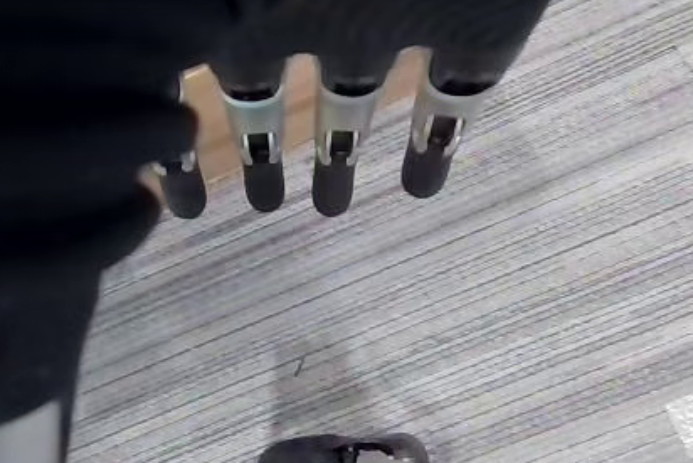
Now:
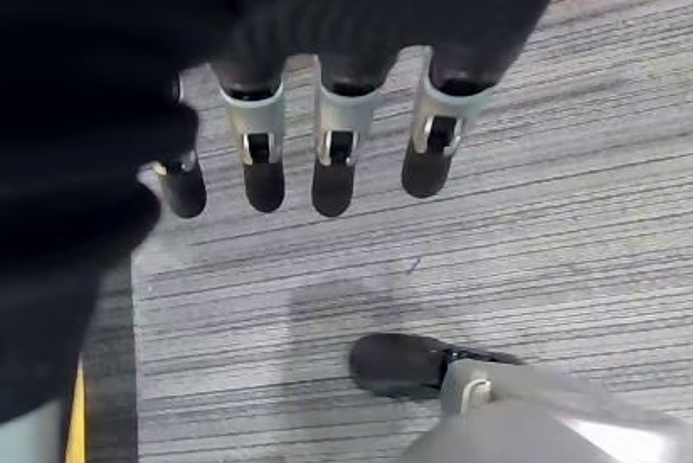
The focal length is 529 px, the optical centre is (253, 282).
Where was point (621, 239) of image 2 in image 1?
[468, 305]
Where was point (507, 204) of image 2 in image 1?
[364, 295]
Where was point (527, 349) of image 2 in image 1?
[417, 424]
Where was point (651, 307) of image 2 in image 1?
[510, 360]
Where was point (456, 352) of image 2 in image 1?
[351, 447]
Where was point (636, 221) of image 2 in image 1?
[476, 286]
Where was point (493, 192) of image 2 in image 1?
[350, 287]
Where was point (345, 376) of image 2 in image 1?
out of view
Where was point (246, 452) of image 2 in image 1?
out of view
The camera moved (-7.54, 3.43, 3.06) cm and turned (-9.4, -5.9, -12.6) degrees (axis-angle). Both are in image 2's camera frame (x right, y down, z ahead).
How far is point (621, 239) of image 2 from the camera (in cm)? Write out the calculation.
Match in image 1: (468, 305)
Lens distortion: small
With the camera's turn undone = (468, 305) rotated by (9.4, 5.9, 12.6) degrees = (533, 273)
Shift in x = 533 - 621 = -88 px
Pixels from centre = 533 - 253 = 280 px
Depth = (focal length · move right - pixels from centre · move ahead) / shift = (529 · (-7.54) - 280 · 3.06) / (-88) = (-3988.66 - 856.8) / (-88) = -4845.46 / (-88) = 55.1 cm
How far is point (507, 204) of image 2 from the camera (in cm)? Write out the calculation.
Match in image 1: (364, 295)
Lens distortion: small
With the camera's turn undone = (364, 295) rotated by (9.4, 5.9, 12.6) degrees = (427, 239)
Shift in x = 427 - 507 = -80 px
Pixels from centre = 427 - 253 = 174 px
Depth = (focal length · move right - pixels from centre · move ahead) / shift = (529 · (-7.54) - 174 · 3.06) / (-80) = (-3988.66 - 532.44) / (-80) = -4521.1 / (-80) = 56.5 cm
